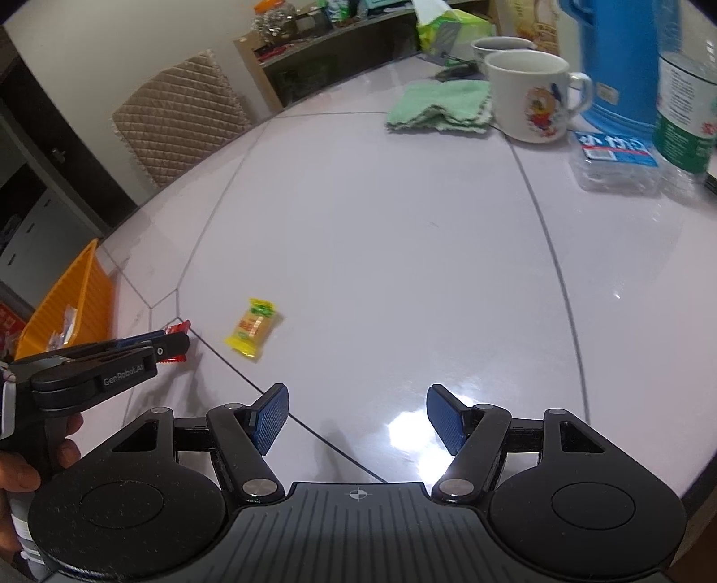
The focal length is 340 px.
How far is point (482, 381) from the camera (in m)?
0.187
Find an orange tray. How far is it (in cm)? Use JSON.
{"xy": [85, 288], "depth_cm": 30.7}
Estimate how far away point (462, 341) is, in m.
0.205
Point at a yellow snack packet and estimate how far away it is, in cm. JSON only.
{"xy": [247, 339], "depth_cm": 24.8}
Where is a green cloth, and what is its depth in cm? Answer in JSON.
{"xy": [459, 104], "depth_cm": 31.4}
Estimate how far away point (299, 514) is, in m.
0.050
